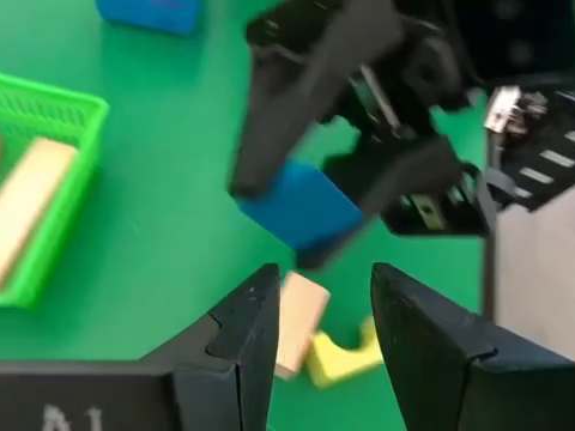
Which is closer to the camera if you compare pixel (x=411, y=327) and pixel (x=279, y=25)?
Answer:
pixel (x=411, y=327)
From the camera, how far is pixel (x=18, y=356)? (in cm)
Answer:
about 23.4 cm
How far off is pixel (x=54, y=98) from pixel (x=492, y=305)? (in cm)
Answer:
about 39.1 cm
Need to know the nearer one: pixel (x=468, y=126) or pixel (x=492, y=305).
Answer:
pixel (x=492, y=305)
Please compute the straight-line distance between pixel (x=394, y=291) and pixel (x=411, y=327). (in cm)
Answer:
about 1.0 cm
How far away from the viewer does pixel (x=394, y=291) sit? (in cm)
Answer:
about 8.6 cm
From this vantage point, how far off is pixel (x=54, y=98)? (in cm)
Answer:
about 27.2 cm
